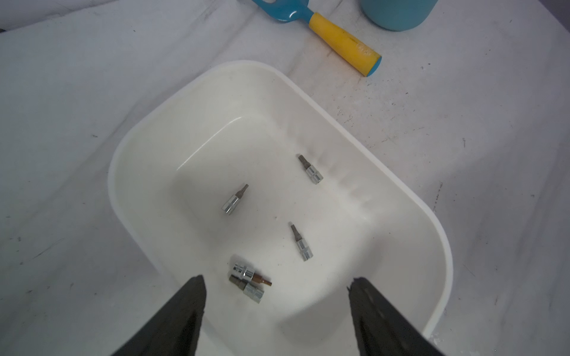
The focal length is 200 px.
Operator: To bring the yellow handle to the plain white plastic storage box at pixel (226, 135), is the motion to the right or to the left in the image?
Robot: left
Operator: To be placed on the yellow handle, does the plain white plastic storage box at pixel (226, 135) have to go down or up in the frame?
Robot: up
